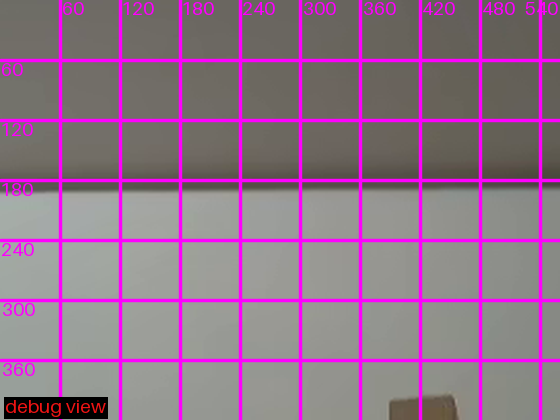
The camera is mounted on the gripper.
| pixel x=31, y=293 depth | 350 millimeters |
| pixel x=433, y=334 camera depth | 300 millimeters |
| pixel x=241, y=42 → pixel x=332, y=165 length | 67 millimeters |
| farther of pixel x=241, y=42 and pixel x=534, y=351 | Pixel x=241, y=42 |
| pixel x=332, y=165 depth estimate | 364 millimeters |
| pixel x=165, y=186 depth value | 391 millimeters |
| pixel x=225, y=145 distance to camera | 369 millimeters |
